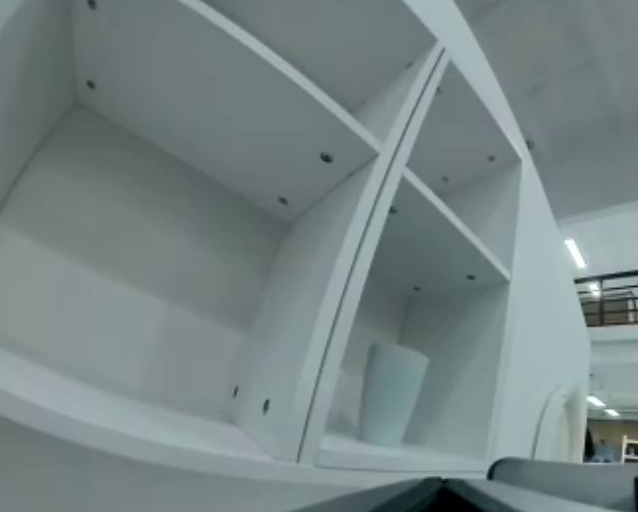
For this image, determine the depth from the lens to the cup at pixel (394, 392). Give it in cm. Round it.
31 centimeters
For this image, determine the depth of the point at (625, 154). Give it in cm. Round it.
251 centimeters
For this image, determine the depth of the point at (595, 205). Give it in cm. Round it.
278 centimeters
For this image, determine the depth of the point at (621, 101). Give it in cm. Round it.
218 centimeters
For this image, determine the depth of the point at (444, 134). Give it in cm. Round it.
57 centimeters
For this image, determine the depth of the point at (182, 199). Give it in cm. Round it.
45 centimeters
